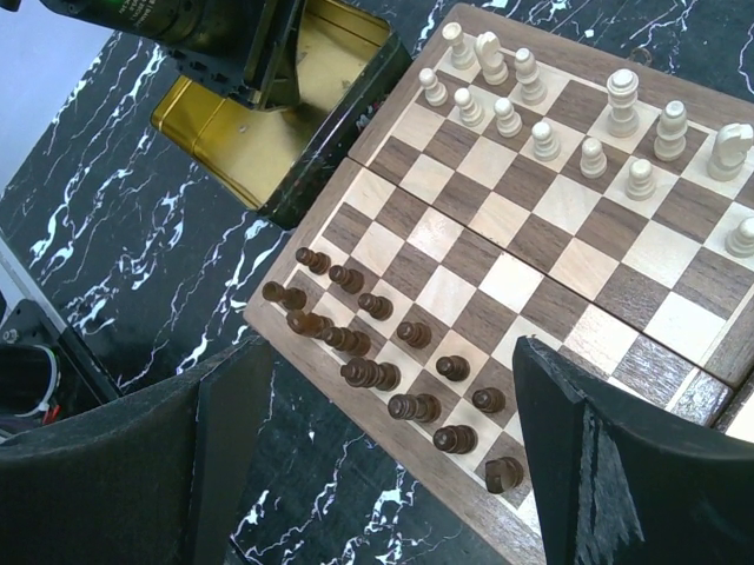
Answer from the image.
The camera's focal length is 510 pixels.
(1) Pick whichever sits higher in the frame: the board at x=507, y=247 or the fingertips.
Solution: the board at x=507, y=247
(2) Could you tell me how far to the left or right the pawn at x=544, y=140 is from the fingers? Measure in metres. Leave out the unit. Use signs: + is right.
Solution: +0.087
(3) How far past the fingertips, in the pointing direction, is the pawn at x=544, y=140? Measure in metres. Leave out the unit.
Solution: 0.178
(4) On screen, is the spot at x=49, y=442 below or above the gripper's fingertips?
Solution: below
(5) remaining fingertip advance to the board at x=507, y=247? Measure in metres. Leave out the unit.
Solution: 0.139
